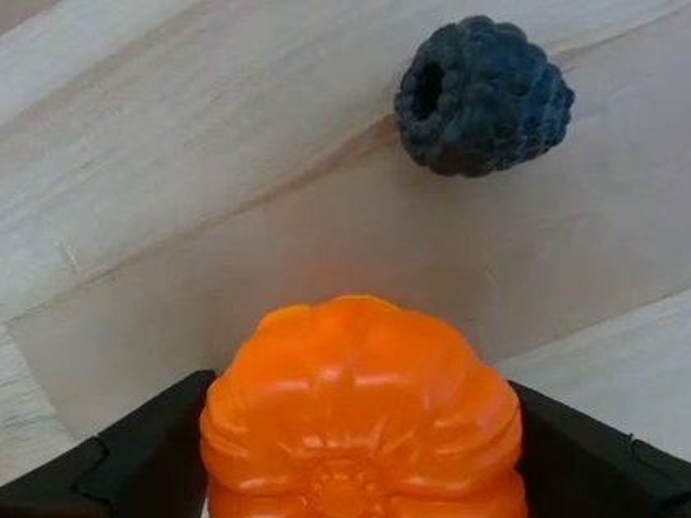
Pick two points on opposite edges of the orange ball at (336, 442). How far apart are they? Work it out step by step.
True size ≈ 4.7 cm
Edge pixels: (201, 442), (522, 442)
Size in pixels = 522 - 201 = 321 px
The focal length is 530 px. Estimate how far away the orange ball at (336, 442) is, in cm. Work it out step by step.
Distance from the camera = focal length * true size / size in pixels = 530 * 4.7 / 321 = 7.8 cm
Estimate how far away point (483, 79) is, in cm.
7.3
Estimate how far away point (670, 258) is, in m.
0.095
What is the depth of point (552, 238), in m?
0.095
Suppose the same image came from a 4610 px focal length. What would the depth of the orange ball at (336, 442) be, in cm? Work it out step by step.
Distance from the camera = focal length * true size / size in pixels = 4610 * 4.7 / 321 = 67.5 cm
